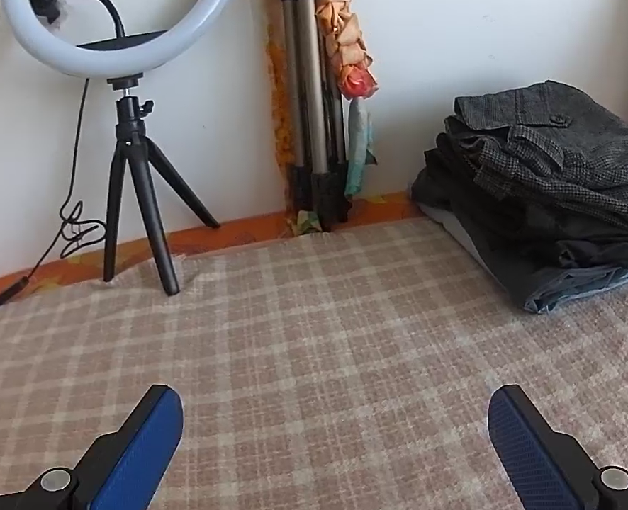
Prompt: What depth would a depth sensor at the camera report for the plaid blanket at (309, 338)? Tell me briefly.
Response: Depth: 345 mm.

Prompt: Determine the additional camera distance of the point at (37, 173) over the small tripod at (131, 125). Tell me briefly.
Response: The point at (37, 173) is 70 mm farther back.

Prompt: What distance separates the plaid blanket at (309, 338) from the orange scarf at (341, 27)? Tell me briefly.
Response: Somewhere around 300 mm.

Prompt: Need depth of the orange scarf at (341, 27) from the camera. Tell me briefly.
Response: It's 395 mm away.

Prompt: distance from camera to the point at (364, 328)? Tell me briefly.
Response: Maybe 350 mm.

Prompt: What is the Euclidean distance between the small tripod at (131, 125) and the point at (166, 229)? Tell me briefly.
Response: approx 178 mm

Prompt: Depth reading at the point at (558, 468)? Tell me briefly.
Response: Its depth is about 68 mm.

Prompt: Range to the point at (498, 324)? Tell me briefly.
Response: That's 334 mm.

